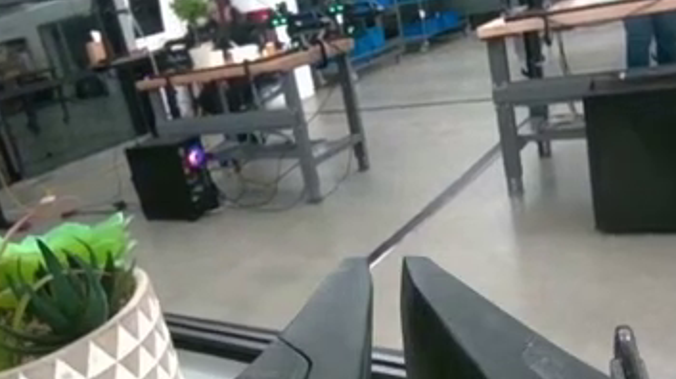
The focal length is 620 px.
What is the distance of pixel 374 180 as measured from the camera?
138.58 inches

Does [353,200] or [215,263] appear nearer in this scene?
[215,263]

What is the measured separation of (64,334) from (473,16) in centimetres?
510.8

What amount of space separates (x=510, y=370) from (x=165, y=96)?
4.114 meters

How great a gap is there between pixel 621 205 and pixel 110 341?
223.8 centimetres

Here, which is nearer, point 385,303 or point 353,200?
point 385,303

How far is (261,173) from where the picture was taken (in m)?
3.965

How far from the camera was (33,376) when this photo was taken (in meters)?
0.289

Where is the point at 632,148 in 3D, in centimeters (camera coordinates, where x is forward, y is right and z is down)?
(214.6, 101.4, -14.2)

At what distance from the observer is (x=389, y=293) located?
221.8cm

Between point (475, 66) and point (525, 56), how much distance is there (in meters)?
2.356

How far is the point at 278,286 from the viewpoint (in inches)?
98.14

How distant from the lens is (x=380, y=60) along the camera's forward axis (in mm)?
5357

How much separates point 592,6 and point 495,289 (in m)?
1.001

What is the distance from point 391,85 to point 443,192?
85.42 inches

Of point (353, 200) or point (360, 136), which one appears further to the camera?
point (360, 136)

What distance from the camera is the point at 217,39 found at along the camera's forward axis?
3.481 metres

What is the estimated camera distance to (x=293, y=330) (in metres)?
0.079

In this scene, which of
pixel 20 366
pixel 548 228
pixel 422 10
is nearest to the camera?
pixel 20 366

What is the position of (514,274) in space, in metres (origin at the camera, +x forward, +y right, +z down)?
(2.232, 0.627, 0.302)

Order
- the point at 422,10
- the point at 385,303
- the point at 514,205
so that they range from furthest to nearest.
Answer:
the point at 422,10 > the point at 514,205 > the point at 385,303

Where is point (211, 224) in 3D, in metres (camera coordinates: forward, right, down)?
(3.365, -0.678, 0.189)

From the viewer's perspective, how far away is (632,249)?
7.287 feet
